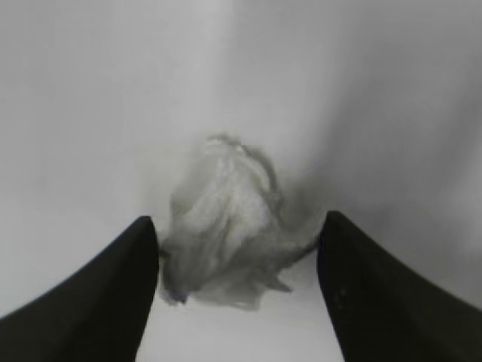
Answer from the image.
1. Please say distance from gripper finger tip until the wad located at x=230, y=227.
6 millimeters
